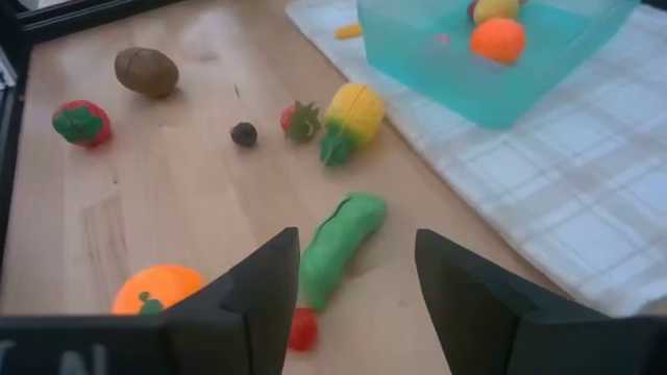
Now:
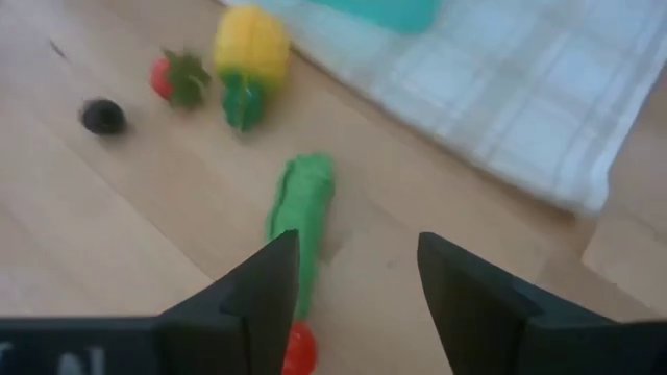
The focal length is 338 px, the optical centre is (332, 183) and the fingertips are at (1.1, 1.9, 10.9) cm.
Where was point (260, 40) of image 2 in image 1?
[360, 106]
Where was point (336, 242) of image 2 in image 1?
[366, 268]
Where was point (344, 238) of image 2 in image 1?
[373, 267]
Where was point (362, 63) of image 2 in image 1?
[438, 141]
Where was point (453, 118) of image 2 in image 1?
[505, 202]
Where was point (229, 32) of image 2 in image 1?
[340, 96]
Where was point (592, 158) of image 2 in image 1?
[649, 278]
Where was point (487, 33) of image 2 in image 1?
[563, 145]
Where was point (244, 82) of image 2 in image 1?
[339, 132]
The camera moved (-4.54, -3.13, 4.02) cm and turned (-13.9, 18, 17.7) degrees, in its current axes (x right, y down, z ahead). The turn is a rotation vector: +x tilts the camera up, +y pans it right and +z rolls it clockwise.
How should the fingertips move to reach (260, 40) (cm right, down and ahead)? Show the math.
In image 1: (360, 106)
Lens distortion: small
Corrected for the turn = (360, 106) rotated by (13.9, -18, -17.7) degrees = (209, 21)
Shift in x = 209 - 260 = -51 px
Pixels from centre = 209 - 332 = -123 px
Depth = (focal length · move right - pixels from centre · move ahead) / shift = (338 · (-4.54) - (-123) · 4.02) / (-51) = (-1534.52 - (-494.46)) / (-51) = -1040.06 / (-51) = 20.4 cm
Right of the camera = (x - centre x) · depth / focal length = (260 - 332) · 20.4 / 338 = -4.3 cm
Down from the camera = (y - centre y) · depth / focal length = (40 - 183) · 20.4 / 338 = -8.6 cm
Offset = (right, down, depth) - fingertips = (-4.3, -8.6, 20.4) - (1.1, 1.9, 10.9) = (-5.4, -10.5, 9.5) cm
Between the fingers? no
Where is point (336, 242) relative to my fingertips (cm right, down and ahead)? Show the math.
In image 1: (366, 268)
Lens distortion: small
Corrected for the turn = (366, 268) rotated by (13.9, -18, -17.7) degrees = (272, 188)
Shift in x = 272 - 336 = -64 px
Pixels from centre = 272 - 332 = -60 px
Depth = (focal length · move right - pixels from centre · move ahead) / shift = (338 · (-4.54) - (-60) · 4.02) / (-64) = (-1534.52 - (-241.2)) / (-64) = -1293.32 / (-64) = 20.2 cm
Right of the camera = (x - centre x) · depth / focal length = (336 - 332) · 20.2 / 338 = 0.2 cm
Down from the camera = (y - centre y) · depth / focal length = (242 - 183) · 20.2 / 338 = 3.5 cm
Offset = (right, down, depth) - fingertips = (0.2, 3.5, 20.2) - (1.1, 1.9, 10.9) = (-0.9, 1.6, 9.3) cm
Between the fingers? no
